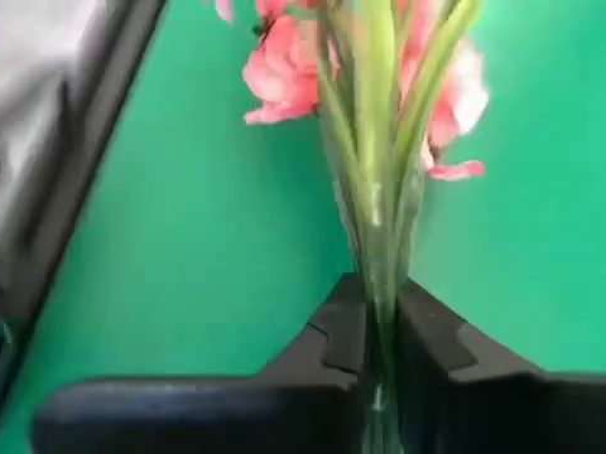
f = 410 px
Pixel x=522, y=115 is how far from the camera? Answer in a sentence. Pixel x=522, y=115 sits 152 millimetres from the camera.
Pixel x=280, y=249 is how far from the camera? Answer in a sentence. Pixel x=280, y=249 sits 135 millimetres from the camera.
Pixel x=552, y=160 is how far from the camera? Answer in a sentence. Pixel x=552, y=160 sits 147 millimetres from the camera.
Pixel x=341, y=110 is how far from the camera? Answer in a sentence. Pixel x=341, y=110 sits 106 millimetres from the camera.
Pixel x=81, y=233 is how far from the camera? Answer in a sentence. Pixel x=81, y=233 sits 133 millimetres from the camera.
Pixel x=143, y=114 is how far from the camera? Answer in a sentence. Pixel x=143, y=114 sits 148 millimetres from the camera.
